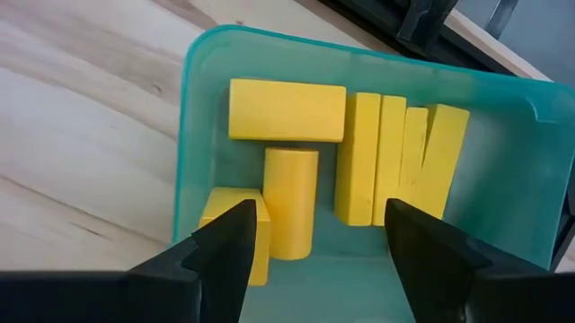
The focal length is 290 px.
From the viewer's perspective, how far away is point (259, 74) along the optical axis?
0.482 ft

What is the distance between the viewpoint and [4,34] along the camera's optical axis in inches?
5.84

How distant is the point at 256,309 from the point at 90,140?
14.6 cm

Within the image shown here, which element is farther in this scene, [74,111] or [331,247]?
[331,247]

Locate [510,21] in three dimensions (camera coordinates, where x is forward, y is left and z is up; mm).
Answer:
(205, -157, 102)

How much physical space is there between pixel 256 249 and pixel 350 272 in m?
0.106

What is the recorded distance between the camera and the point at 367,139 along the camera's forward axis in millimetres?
161

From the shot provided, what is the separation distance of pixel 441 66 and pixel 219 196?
0.121 metres

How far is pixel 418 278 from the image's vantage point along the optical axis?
8.1cm

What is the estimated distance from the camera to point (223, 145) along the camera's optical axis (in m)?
0.175

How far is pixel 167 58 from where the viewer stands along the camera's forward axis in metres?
0.164

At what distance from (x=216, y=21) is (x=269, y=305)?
182 millimetres

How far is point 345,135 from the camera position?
170mm

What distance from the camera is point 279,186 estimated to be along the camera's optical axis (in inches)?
5.60

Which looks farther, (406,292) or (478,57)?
(478,57)

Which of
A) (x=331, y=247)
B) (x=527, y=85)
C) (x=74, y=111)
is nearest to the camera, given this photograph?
(x=527, y=85)

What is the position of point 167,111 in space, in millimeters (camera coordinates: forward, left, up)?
(168, 71, 30)
